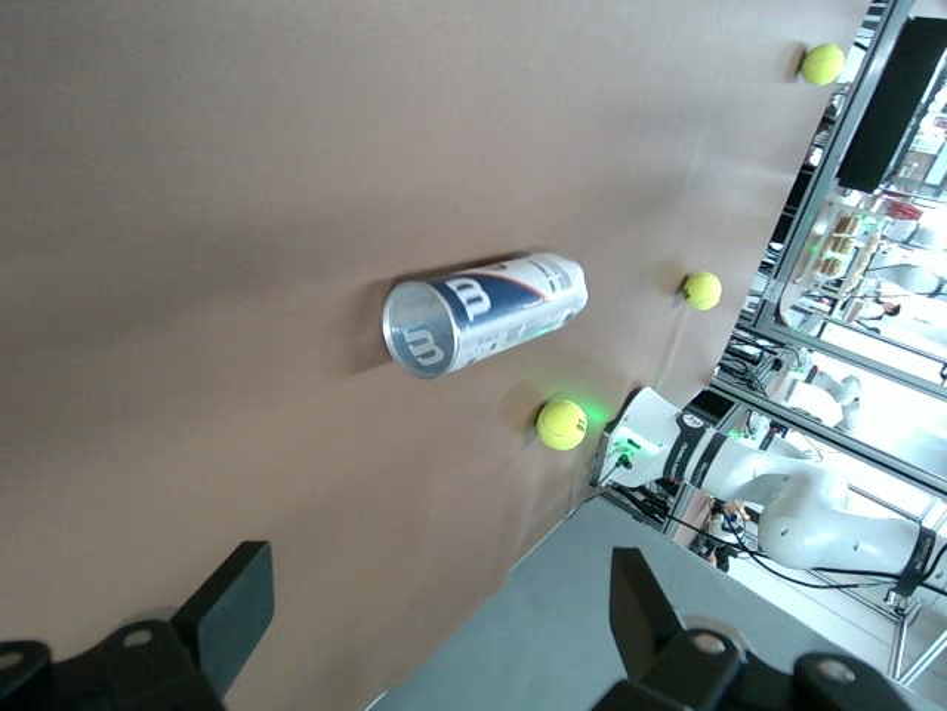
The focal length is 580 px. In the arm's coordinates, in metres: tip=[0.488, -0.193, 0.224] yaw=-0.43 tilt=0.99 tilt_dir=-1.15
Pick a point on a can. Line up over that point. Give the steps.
Can: at (449, 322)
Going straight down, the gripper lands at: (109, 305)
Offset right in the image ≈ 0.186 m
Offset up in the image ≈ -0.087 m
Image right, in the arm's axes = (cos(yaw), sin(yaw)) = (cos(-0.43), sin(-0.43)) = (0.909, -0.417)
Image up, in the arm's axes = (-sin(yaw), cos(yaw)) = (0.417, 0.909)
Move = offset right × image right + offset up × image up = 0.186 × (0.909, -0.417) + (-0.087) × (0.417, 0.909) = (0.133, -0.157) m
New position = tip + move = (0.488, -0.193) + (0.133, -0.157) = (0.621, -0.350) m
Distance to move = √(0.133² + (-0.157)²) = 0.206 m
Lined up to begin with (within 0.02 m)? 0.206 ≥ 0.02, so no
